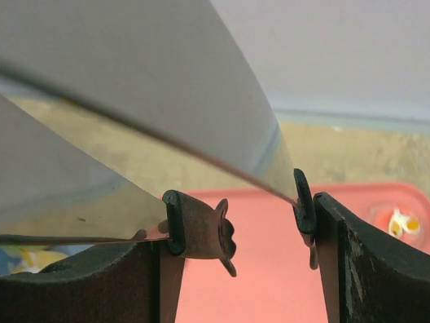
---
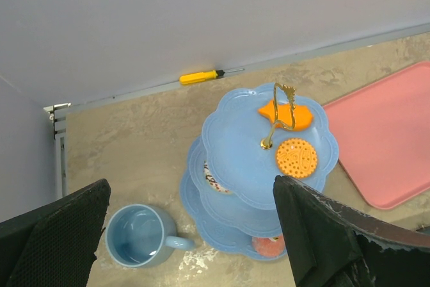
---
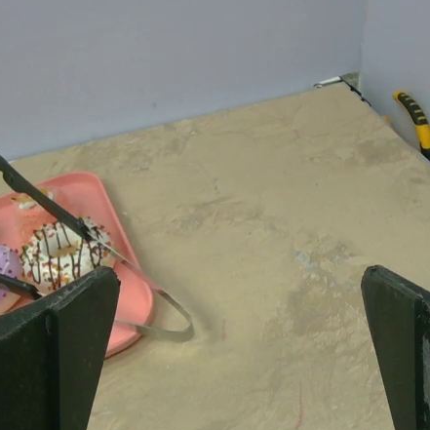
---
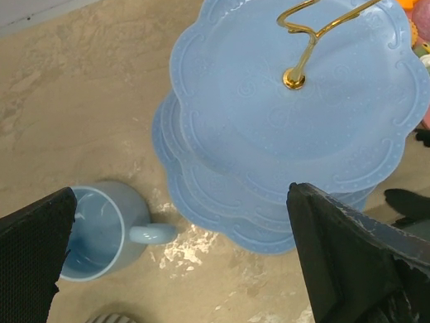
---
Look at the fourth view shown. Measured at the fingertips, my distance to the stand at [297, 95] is 11.6cm.
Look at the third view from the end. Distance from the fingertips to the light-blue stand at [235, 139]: 18.3cm.
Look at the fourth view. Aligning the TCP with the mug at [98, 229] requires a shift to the left.
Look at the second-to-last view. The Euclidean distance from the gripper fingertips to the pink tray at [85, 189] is 31.0cm.
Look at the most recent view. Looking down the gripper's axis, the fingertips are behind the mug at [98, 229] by 11.3cm.
